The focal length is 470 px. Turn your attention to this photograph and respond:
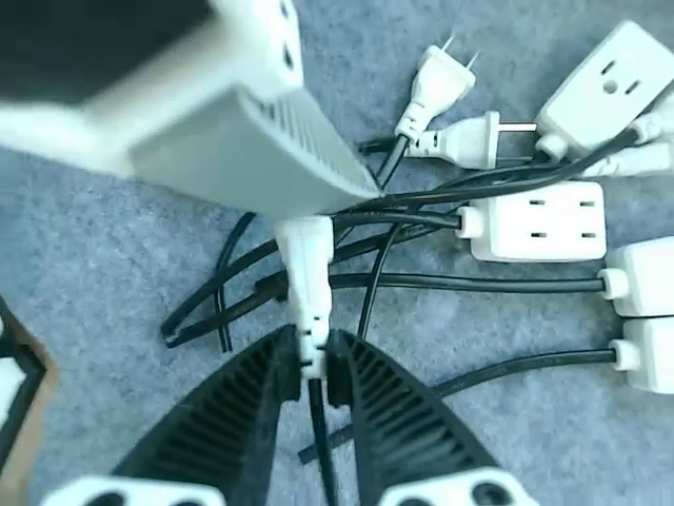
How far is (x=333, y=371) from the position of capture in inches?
4.70

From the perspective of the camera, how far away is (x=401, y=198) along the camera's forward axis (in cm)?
16.9

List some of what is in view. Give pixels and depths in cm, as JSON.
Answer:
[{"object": "white two-prong plug", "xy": [303, 258], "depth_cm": 12.2}]

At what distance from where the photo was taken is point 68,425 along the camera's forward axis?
182mm

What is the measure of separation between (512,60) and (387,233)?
101 mm

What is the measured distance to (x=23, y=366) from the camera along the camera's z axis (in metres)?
0.180

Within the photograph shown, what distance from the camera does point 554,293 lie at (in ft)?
0.610

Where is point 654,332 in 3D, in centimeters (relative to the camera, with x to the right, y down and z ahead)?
(11.5, 2.9, 17.8)

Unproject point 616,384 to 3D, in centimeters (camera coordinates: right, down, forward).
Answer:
(10.9, 5.2, 19.2)

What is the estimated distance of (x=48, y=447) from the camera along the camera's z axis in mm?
180

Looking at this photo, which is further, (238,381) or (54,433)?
(54,433)

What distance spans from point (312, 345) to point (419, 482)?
0.176ft

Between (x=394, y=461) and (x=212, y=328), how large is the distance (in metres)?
0.117

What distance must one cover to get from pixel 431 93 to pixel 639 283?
0.109m

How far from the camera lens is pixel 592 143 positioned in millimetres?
186

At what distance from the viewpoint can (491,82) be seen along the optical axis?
209 millimetres

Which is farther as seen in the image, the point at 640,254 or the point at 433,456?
the point at 640,254

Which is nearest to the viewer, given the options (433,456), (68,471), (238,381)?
(433,456)
